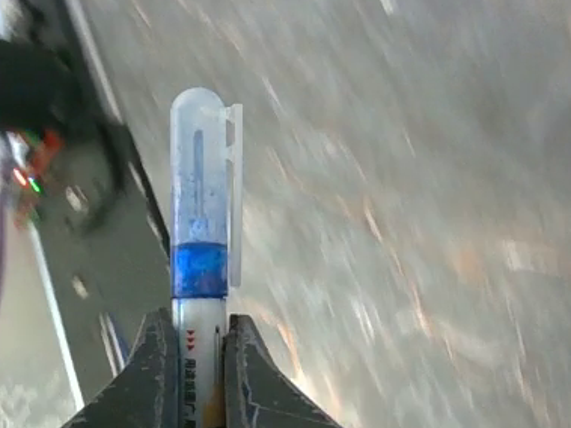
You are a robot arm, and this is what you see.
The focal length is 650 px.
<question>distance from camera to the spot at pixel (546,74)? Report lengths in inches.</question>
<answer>about 8.5 in</answer>
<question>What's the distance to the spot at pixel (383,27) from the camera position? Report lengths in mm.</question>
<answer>about 259 mm</answer>
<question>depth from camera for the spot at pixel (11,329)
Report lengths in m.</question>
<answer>about 0.463 m</answer>
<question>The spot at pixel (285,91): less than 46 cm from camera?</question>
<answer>yes</answer>
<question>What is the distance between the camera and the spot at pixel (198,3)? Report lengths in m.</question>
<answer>about 0.339 m</answer>
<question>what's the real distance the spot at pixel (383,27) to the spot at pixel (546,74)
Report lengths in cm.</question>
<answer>about 6.8 cm</answer>
